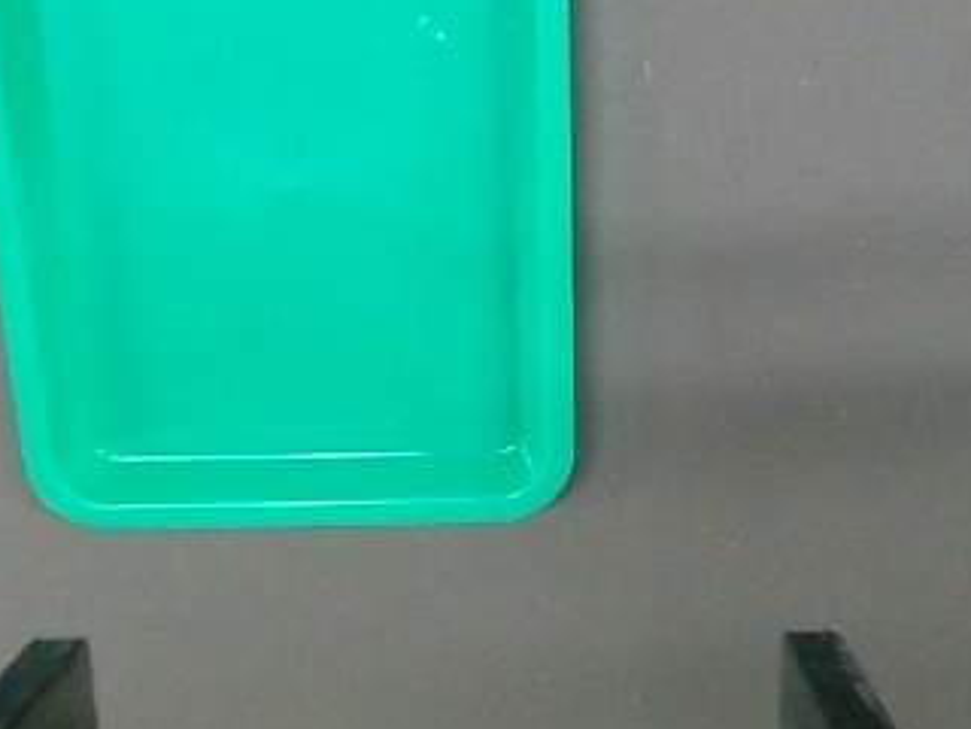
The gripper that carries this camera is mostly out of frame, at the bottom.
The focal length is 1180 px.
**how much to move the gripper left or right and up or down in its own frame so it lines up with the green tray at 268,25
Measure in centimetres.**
The gripper should go 10.2 cm left and 13.9 cm up.

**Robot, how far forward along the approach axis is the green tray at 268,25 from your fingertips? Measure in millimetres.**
It's 381 mm.

